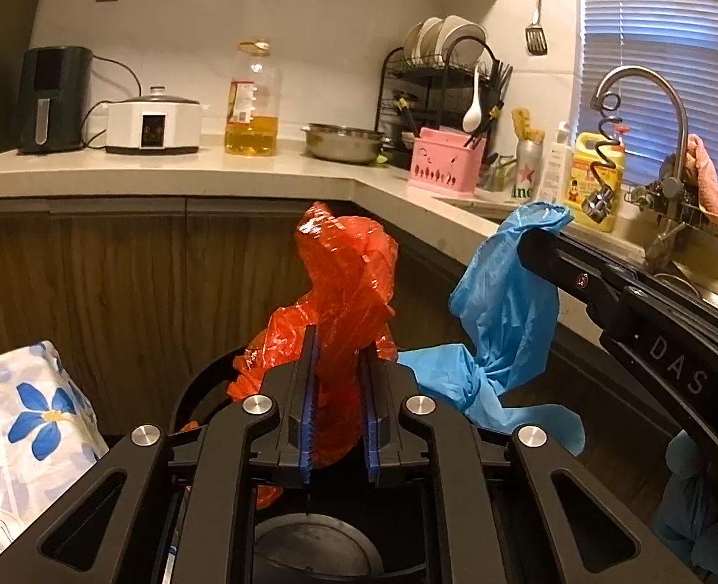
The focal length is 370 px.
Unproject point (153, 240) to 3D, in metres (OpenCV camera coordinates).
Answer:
(-0.396, -0.091, 0.619)

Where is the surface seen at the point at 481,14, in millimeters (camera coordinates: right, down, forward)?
(470, -991, 987)

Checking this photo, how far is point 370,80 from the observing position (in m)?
1.200

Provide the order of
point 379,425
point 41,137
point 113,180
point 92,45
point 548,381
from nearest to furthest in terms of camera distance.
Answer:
point 379,425 < point 548,381 < point 113,180 < point 41,137 < point 92,45

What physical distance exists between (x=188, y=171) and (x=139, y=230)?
0.500 feet

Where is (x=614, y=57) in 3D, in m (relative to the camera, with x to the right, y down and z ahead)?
(0.709, -0.596, 0.642)

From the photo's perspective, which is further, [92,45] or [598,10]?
[92,45]

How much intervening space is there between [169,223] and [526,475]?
0.704 metres

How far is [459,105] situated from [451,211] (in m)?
0.702

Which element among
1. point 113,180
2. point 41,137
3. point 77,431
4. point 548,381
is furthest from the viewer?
point 41,137

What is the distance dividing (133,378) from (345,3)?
1375mm

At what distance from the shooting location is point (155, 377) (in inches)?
29.27

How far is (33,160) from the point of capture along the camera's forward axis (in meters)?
0.526

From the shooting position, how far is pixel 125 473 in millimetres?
54

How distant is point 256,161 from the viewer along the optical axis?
2.634 ft

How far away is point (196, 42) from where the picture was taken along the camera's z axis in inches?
34.48

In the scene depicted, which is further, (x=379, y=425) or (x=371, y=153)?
(x=371, y=153)

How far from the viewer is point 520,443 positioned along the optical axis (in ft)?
0.223

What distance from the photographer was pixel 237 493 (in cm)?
5.5

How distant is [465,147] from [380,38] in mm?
798

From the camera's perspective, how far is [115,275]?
0.608m

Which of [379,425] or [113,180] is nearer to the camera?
[379,425]

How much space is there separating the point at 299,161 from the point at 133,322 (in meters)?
0.576
